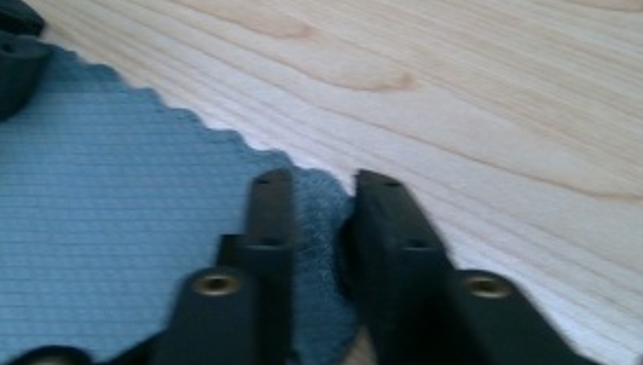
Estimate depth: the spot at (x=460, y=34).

about 144 millimeters

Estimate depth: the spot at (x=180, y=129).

about 114 millimeters

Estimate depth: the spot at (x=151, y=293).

about 92 millimeters

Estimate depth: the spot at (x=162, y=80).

about 133 millimeters

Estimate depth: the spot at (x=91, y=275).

about 93 millimeters

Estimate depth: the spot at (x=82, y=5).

about 145 millimeters

